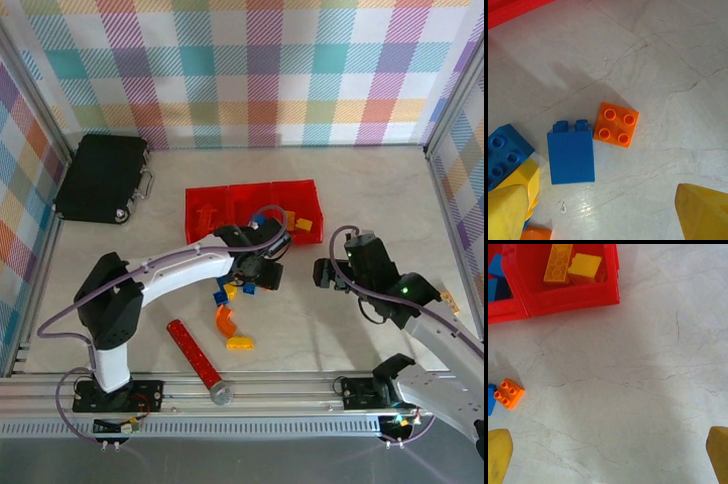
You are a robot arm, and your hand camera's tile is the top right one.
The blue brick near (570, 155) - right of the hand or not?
No.

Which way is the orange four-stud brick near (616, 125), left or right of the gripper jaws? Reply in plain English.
That's right.

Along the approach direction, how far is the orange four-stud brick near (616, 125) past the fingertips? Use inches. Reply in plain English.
Close to 3 inches.

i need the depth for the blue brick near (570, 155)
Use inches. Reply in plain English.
It's 5 inches away.

